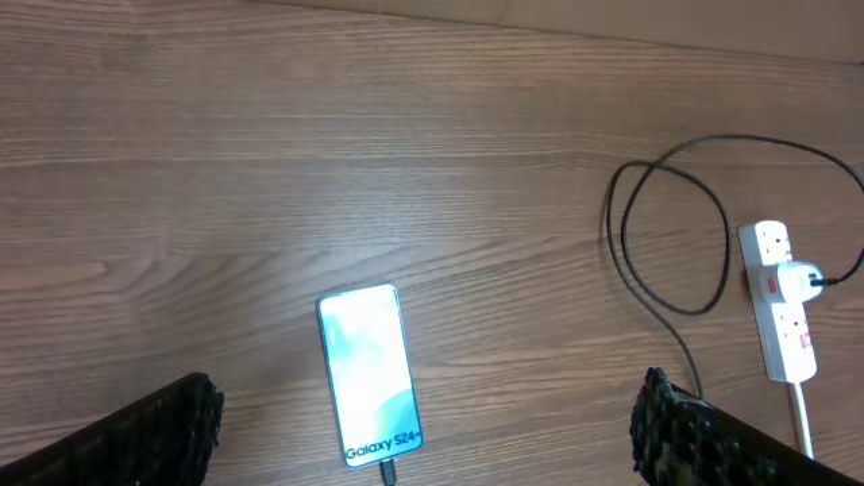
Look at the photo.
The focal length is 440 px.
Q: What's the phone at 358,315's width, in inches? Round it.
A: ~3 in
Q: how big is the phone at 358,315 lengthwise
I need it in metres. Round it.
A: ~0.16 m
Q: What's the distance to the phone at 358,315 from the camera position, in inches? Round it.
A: ~16 in
